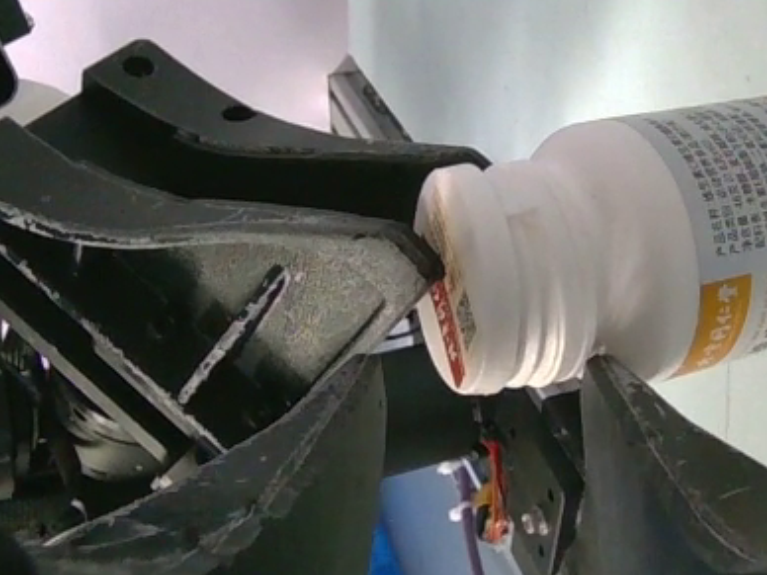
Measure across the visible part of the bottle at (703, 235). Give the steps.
Real size ≈ 4.7 cm
Endpoints: (686, 110), (722, 362)
Size in pixels = √((722 - 686)² + (362 - 110)²) = 255 px
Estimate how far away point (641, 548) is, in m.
0.090
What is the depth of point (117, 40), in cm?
57.3
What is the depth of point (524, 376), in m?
0.144
